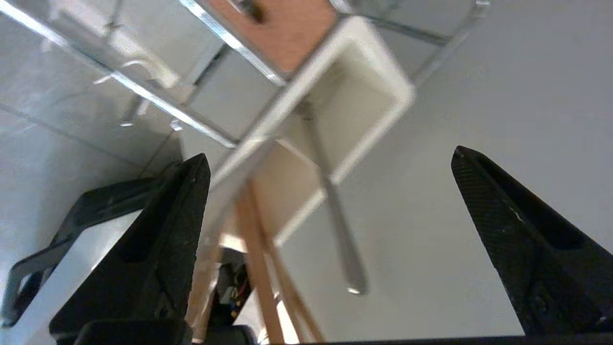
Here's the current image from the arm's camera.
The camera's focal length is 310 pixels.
(1) How much distance lies between the surface at (138, 166) and the surface at (80, 86), point to point?
Solution: 21.2 centimeters
(2) From the camera, how far is the surface at (80, 86)?
Solution: 63.2 centimeters
(3) How far away from the viewer does the surface at (100, 160) sit?
Solution: 71.6 centimeters
(4) Would the surface at (55, 302) be farther from the viewpoint than the surface at (122, 114)?
Solution: nope
(5) Compute the depth of the surface at (109, 147) in camera coordinates.
Solution: 71.1 centimeters
(6) Distance from camera to the surface at (48, 184): does it exceed 100 centimeters?
Solution: nope
(7) Estimate the camera's range to the surface at (138, 166).
Solution: 75.9 centimeters
